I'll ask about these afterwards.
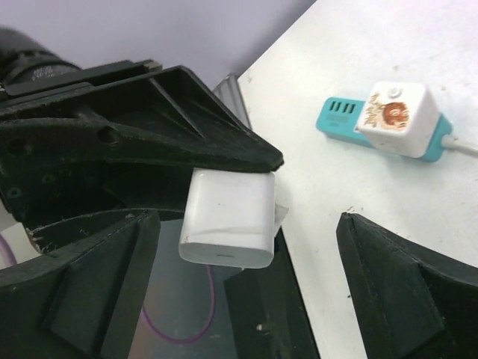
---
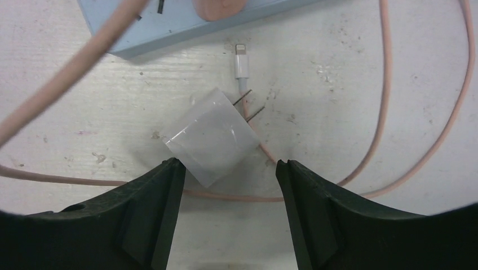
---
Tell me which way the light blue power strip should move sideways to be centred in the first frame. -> left
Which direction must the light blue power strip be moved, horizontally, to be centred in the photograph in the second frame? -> right
